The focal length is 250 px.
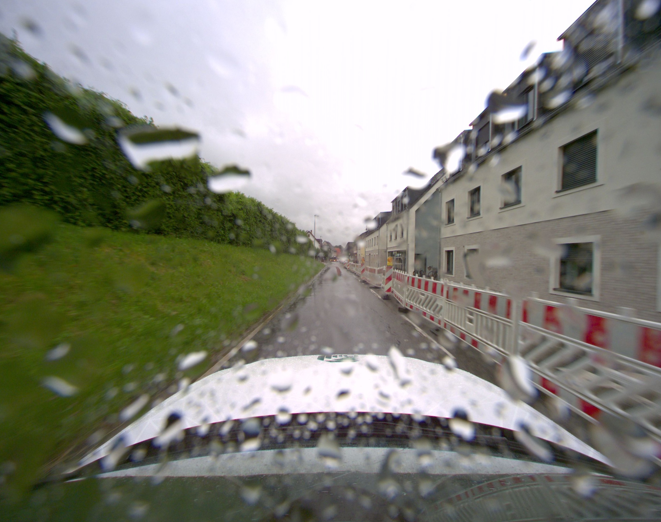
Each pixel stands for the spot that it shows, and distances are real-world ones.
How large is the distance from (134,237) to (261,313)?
3.84 meters

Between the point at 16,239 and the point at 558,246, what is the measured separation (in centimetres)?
1166

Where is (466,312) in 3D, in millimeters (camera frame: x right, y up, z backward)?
(2317, -869, -4236)

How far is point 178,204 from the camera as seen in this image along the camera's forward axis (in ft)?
31.8

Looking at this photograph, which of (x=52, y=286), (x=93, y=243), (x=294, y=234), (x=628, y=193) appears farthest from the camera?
(x=294, y=234)

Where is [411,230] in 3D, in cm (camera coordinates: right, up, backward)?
(723, 266, -2223)

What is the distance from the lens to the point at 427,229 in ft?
74.0

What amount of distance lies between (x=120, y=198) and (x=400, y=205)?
23930 millimetres

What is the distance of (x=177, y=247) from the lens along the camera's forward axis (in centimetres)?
732

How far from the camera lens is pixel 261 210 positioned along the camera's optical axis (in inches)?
761

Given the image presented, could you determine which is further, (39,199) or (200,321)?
(39,199)

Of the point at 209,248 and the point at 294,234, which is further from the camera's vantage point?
the point at 294,234

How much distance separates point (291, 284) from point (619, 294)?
35.3 ft

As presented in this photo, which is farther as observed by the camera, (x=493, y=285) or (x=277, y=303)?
(x=493, y=285)

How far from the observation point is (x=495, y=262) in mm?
10121

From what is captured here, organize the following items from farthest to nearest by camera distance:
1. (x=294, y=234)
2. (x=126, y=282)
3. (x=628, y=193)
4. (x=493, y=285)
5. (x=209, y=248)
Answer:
(x=294, y=234) → (x=493, y=285) → (x=209, y=248) → (x=628, y=193) → (x=126, y=282)

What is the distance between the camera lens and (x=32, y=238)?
3.93 meters

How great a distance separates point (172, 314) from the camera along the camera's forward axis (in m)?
4.47

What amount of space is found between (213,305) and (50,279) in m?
2.57

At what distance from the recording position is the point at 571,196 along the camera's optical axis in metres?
6.86

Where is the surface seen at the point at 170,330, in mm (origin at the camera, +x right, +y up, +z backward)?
(-2524, -1086, -4001)

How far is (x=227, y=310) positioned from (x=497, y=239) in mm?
10235

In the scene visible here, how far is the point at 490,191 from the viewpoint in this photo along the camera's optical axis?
1053cm
